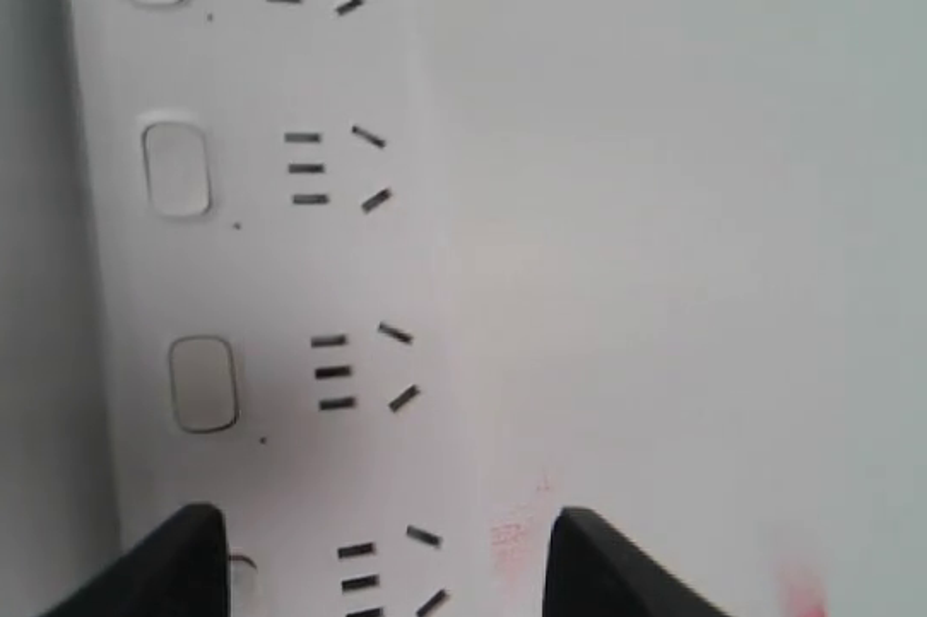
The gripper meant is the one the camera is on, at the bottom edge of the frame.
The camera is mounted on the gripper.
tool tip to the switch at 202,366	0.059 m
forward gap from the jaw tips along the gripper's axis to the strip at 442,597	0.040 m
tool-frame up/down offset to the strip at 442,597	0.026 m down
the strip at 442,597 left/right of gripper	right
